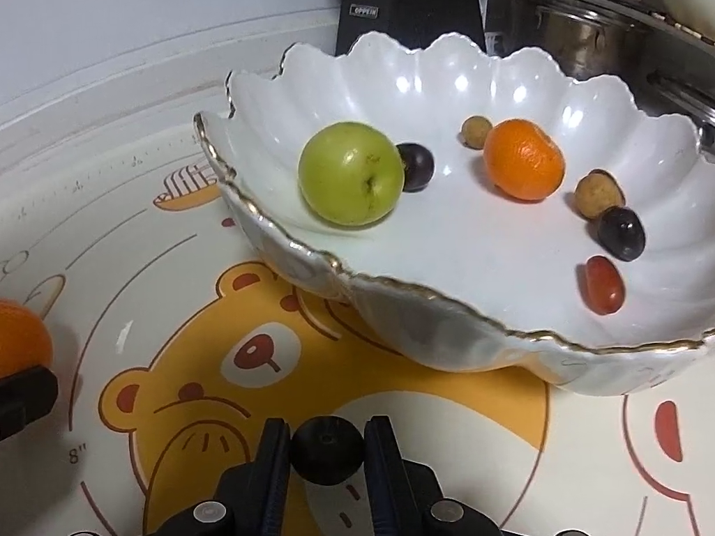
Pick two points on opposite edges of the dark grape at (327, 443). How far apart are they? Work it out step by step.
True span ≈ 2.0 cm
Opposite edges: (327, 415), (327, 486)
Apparent span = 486 − 415 = 71 px
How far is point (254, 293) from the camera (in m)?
0.190
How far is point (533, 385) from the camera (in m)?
0.152
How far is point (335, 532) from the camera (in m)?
0.121
